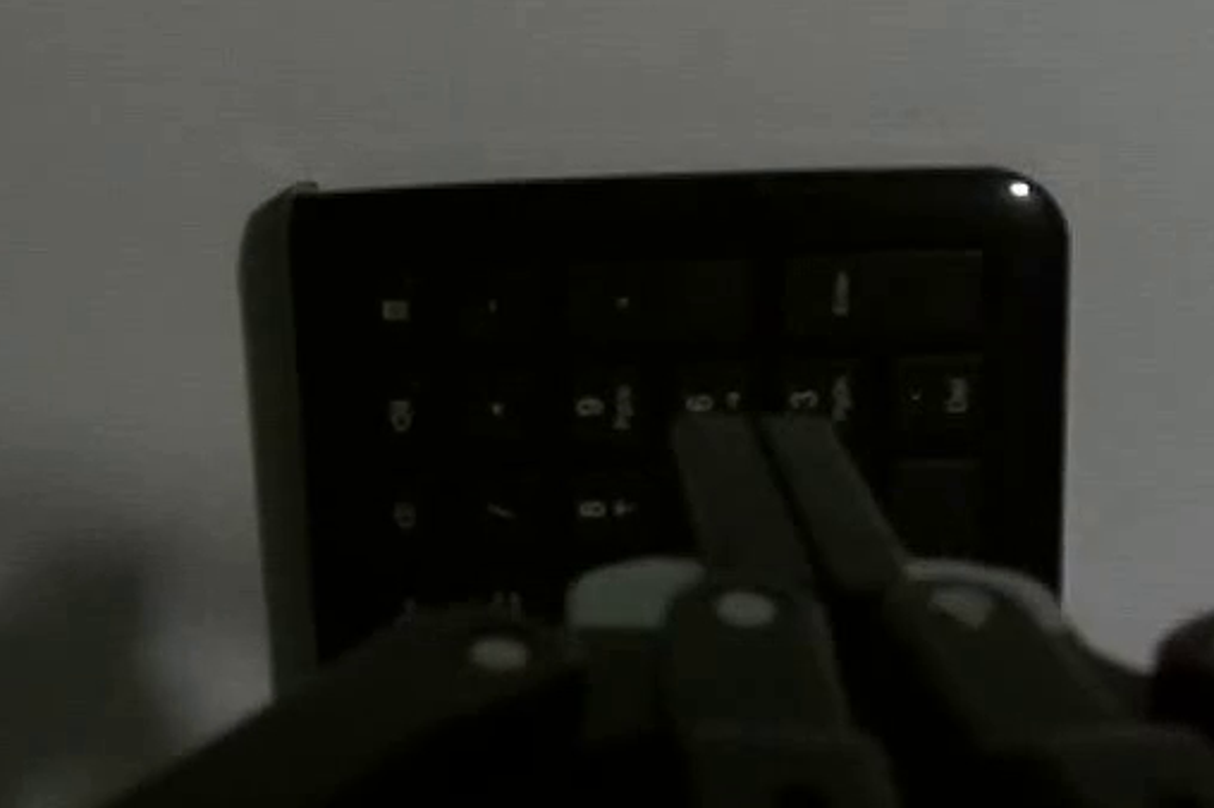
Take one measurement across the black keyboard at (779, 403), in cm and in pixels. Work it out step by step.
Physical size ≈ 15.0 cm
Opposite edges: (259, 426), (1061, 392)
Size in the image = √((1061 − 259)² + (426 − 392)²) = 803 px
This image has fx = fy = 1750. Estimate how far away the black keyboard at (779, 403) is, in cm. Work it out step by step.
Depth = focal length × physical size / size in the image = 1750 × 15.0 / 803 = 32.7 cm
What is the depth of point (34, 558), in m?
0.36
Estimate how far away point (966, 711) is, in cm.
11.4
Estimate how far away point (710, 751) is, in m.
0.10
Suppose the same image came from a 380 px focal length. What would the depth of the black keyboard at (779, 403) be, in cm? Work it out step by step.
Depth = focal length × physical size / size in the image = 380 × 15.0 / 803 = 7.1 cm
